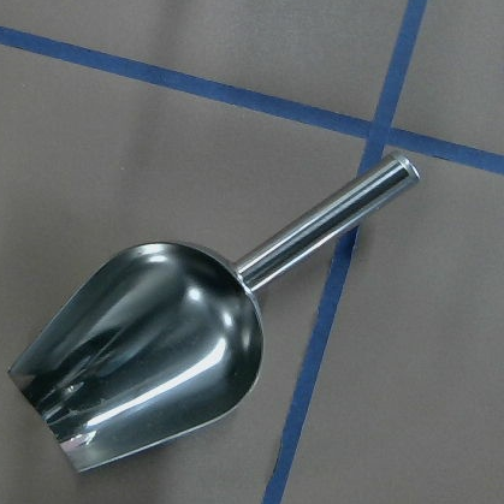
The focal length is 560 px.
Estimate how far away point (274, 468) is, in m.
0.313
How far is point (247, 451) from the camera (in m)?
0.314
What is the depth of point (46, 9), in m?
0.321
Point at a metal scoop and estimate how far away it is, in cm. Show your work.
Pixel: (150, 353)
Endpoints: (47, 422), (410, 165)
Apparent size = sqrt((410 - 47)^2 + (422 - 165)^2) = 445 px
Real size ≈ 22.8 cm
Distance = focal length * real size / apparent size = 560 * 22.8 / 445 = 28.7 cm
